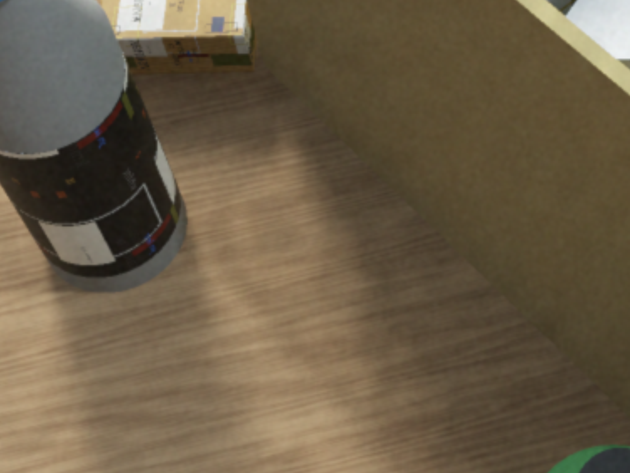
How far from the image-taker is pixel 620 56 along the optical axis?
0.510 meters

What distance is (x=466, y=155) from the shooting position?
1.860 feet

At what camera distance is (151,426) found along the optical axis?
63.4 cm

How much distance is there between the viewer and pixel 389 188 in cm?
67.5

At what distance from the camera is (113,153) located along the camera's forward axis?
586mm

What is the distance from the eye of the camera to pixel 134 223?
629 mm

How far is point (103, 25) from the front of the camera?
0.560 metres

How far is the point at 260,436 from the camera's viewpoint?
2.052 ft

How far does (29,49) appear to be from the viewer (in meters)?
0.534
